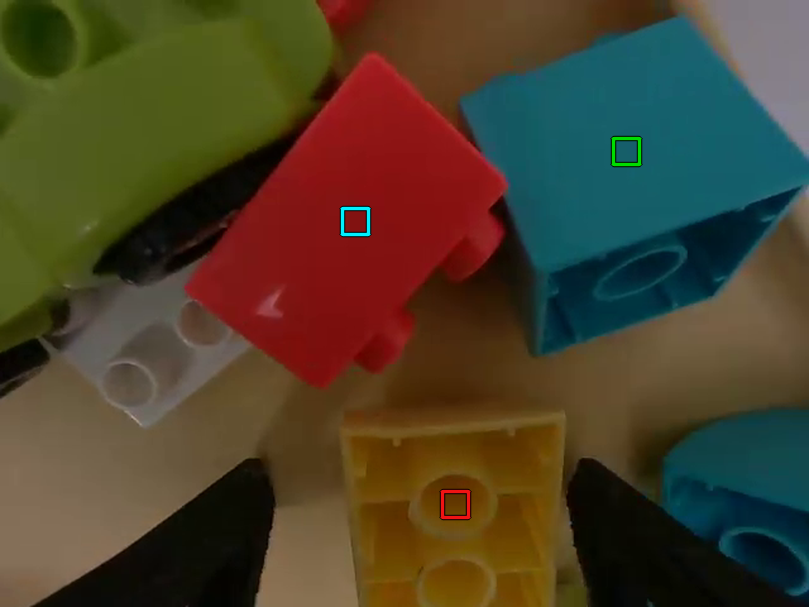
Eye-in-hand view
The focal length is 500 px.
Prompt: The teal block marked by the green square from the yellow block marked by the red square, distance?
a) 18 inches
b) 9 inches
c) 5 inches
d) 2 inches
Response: d

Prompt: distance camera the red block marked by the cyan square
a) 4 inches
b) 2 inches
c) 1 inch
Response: b

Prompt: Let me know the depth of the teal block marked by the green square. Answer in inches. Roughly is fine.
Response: 2 inches.

